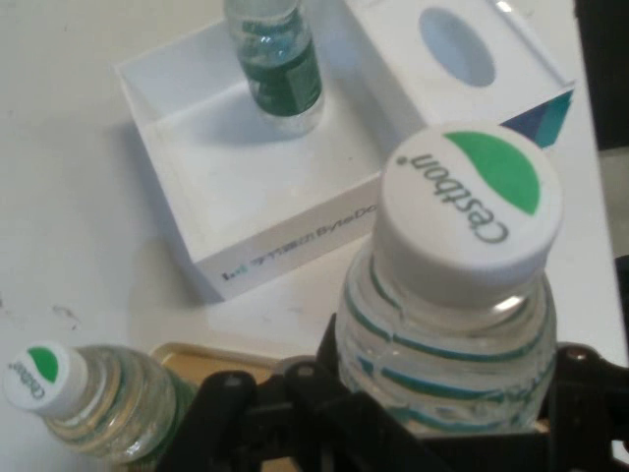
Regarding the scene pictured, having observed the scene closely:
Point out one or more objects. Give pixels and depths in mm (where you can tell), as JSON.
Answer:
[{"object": "box", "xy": [285, 247], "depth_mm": 433}, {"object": "held bottle", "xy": [452, 294]}]

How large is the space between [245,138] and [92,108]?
15.7 cm

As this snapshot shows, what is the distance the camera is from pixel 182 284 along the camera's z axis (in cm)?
47.7

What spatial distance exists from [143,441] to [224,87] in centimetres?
33.7

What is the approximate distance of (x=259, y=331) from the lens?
1.480 ft

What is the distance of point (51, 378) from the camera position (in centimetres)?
26.1

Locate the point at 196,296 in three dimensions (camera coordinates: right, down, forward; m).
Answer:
(-0.094, 0.049, 0.471)

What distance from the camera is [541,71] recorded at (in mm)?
437

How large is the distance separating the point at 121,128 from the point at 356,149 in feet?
0.72

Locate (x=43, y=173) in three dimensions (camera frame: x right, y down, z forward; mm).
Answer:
(-245, -56, 542)

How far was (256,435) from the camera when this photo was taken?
125 millimetres

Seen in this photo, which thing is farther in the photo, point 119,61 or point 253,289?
point 119,61

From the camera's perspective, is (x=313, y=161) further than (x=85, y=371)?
Yes

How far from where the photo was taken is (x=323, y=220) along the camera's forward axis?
0.42m

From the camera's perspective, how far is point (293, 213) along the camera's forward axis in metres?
0.40

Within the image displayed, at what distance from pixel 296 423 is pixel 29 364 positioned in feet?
0.61

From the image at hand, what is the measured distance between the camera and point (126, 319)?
471 mm

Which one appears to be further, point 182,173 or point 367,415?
point 182,173
